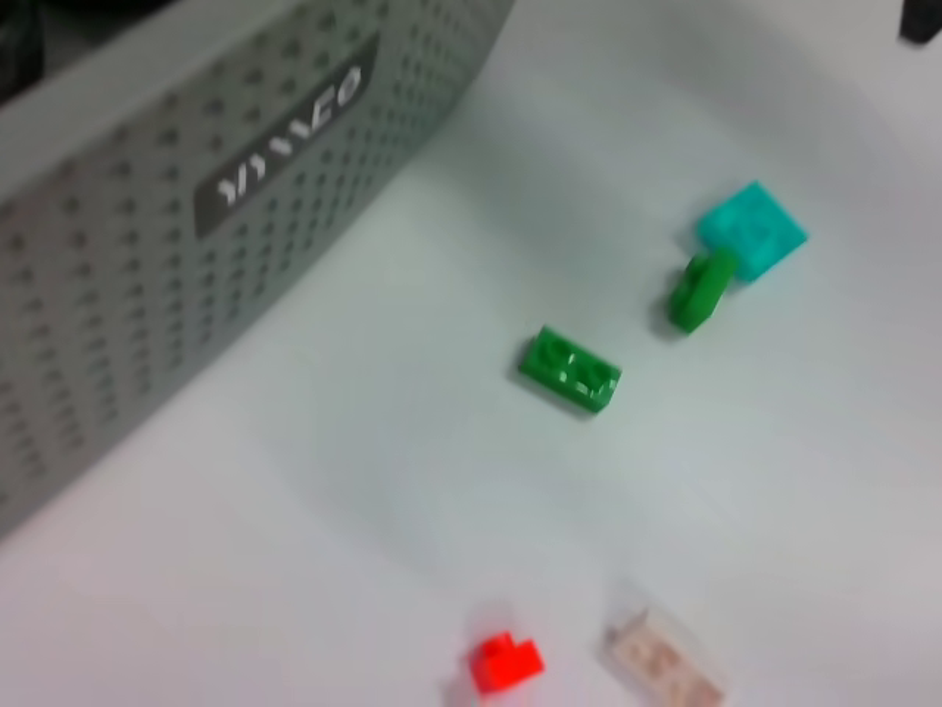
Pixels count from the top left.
Which side of the green block at pixel (557,364), right or left, should a spoon go if it must sit between the green block at pixel (557,364) and the teal block at pixel (751,224) in the picture?
right
Suppose the image were accidentally flipped horizontally. Would the green block at pixel (557,364) then show up to the left or right of the teal block at pixel (751,224)?
right
